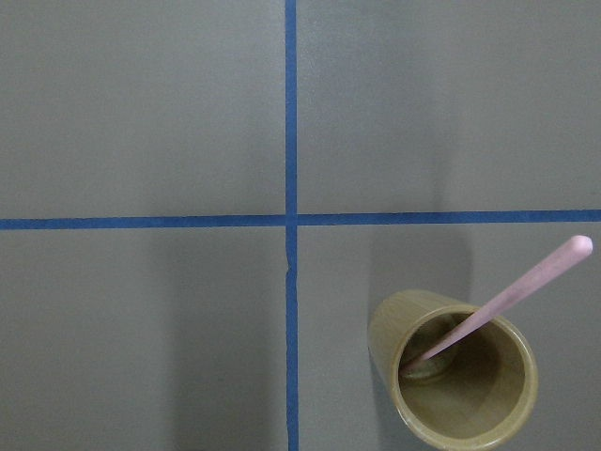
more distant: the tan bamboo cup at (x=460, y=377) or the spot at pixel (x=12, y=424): the spot at pixel (x=12, y=424)
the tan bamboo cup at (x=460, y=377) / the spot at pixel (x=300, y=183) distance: 20.3 centimetres
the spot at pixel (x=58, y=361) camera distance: 38.9 centimetres
